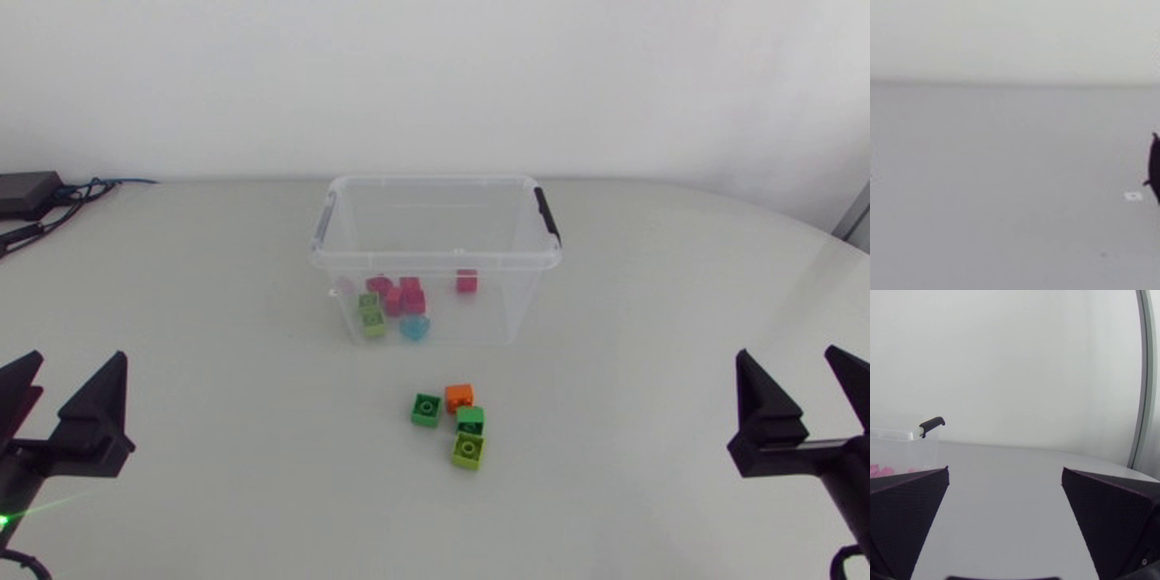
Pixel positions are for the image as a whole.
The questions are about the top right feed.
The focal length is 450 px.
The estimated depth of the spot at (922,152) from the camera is 21.8 in.
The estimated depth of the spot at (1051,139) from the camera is 23.5 in.
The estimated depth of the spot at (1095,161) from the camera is 21.3 in.
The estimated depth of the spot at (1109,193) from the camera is 18.7 in.
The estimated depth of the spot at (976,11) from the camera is 29.5 in.
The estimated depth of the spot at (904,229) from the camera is 16.0 in.
